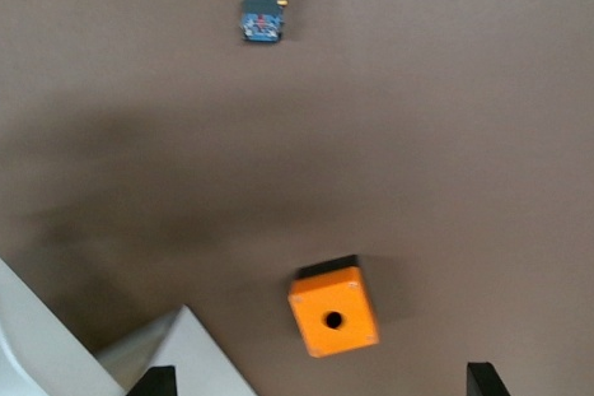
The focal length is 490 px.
the orange box at 328,298 depth estimate (cm):
50.6
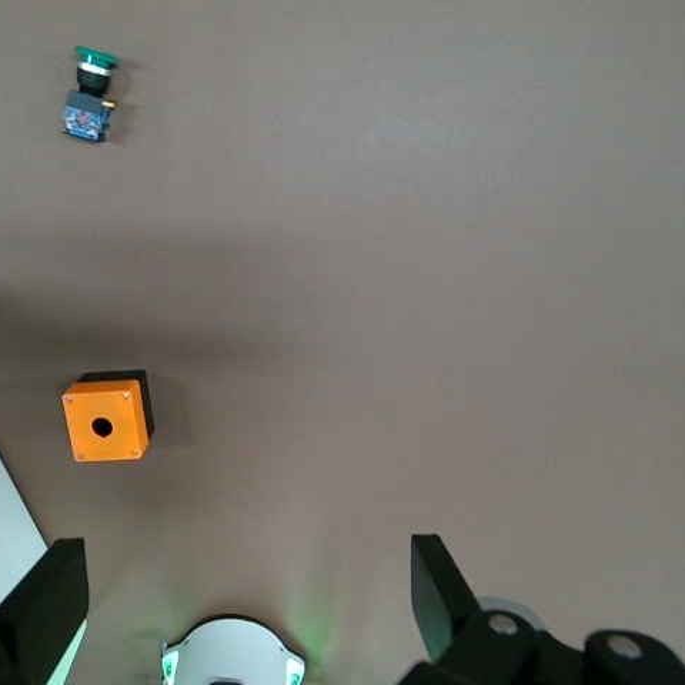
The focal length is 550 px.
the orange box at 106,406 depth estimate (cm):
56.7
